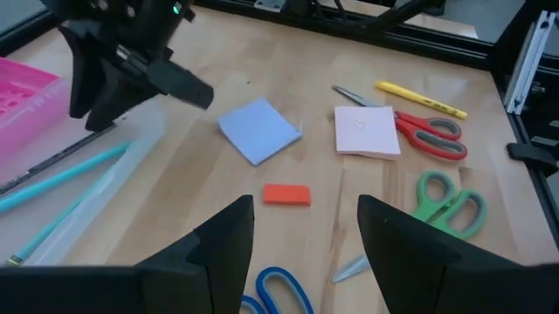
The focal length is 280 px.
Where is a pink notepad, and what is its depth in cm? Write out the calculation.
Location: (365, 125)
Edge pixels: (335, 133), (396, 133)
Span in the image = 396 − 335 = 61 px
Actual span ≈ 7.5 cm
Distance from the camera = focal length × actual span / span in the image = 280 × 7.5 / 61 = 34.4 cm
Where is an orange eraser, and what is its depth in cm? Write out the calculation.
Location: (286, 194)
Edge pixels: (263, 193), (310, 195)
Span in the image = √((310 − 263)² + (195 − 193)²) = 47 px
Actual span ≈ 4.9 cm
Distance from the camera = focal length × actual span / span in the image = 280 × 4.9 / 47 = 29.2 cm
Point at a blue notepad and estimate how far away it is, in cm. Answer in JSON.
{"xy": [258, 131], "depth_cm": 34.5}
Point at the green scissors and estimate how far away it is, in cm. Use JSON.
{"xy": [451, 204], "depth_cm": 30.4}
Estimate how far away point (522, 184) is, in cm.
34.0
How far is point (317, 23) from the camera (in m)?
0.511
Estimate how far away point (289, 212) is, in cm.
28.6
